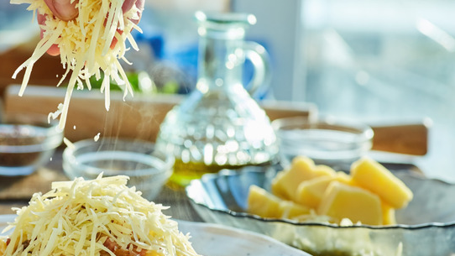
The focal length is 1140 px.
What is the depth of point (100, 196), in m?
0.621
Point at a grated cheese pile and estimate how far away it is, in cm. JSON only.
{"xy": [89, 230], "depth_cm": 60.5}
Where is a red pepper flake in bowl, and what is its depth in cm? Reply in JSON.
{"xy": [8, 144], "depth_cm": 87.4}
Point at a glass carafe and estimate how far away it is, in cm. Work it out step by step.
Pixel: (221, 104)
Edges: (207, 171), (237, 13)
Apparent size = √((237 - 207)² + (171 - 13)²) = 161 px
Real size ≈ 11.6 cm
Depth = focal length × real size / apparent size = 1140 × 11.6 / 161 = 82.1 cm
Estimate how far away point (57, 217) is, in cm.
60.9
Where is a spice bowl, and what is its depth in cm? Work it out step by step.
Pixel: (120, 163)
Edges: (64, 154), (172, 171)
Apparent size = √((172 - 64)² + (171 - 154)²) = 109 px
Real size ≈ 8.0 cm
Depth = focal length × real size / apparent size = 1140 × 8.0 / 109 = 83.7 cm
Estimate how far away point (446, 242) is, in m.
0.665
